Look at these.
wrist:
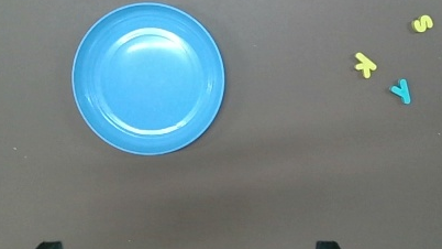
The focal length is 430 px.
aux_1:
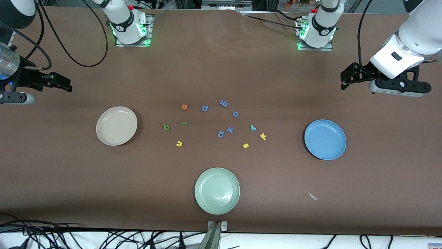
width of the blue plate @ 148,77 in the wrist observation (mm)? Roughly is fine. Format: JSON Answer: {"answer_mm": 198}
